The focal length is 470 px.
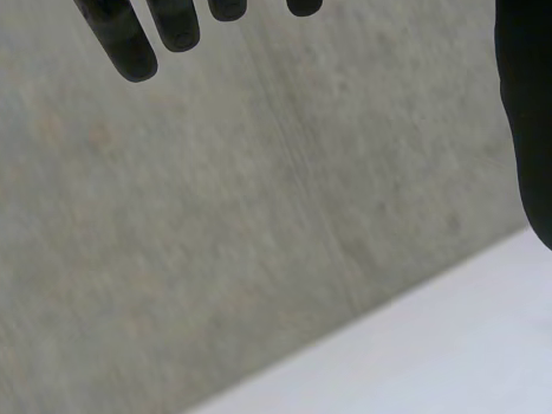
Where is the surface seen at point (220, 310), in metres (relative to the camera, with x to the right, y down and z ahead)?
(-0.080, 0.151, 0.700)

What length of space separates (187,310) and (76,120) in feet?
1.002

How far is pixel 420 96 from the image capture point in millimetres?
747

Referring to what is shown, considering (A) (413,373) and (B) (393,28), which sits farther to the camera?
(B) (393,28)

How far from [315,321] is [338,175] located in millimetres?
230

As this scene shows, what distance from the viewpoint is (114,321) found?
0.671 meters

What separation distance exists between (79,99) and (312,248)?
393 mm

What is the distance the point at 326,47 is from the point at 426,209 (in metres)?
0.311

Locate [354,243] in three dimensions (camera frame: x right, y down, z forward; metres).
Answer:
(0.125, 0.057, 0.738)

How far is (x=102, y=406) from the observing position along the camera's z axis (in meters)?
0.675

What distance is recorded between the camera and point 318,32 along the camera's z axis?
2.309 ft

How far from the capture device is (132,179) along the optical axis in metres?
0.663

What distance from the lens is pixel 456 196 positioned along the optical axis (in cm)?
77.2

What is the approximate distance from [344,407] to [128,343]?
0.318m

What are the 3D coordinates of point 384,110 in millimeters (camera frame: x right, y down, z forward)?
(177, -157, 735)

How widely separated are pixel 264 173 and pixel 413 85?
289 millimetres

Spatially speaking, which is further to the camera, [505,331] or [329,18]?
[329,18]

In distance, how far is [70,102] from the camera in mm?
640

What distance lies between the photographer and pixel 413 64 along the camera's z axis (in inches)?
29.15

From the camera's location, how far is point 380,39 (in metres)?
0.726
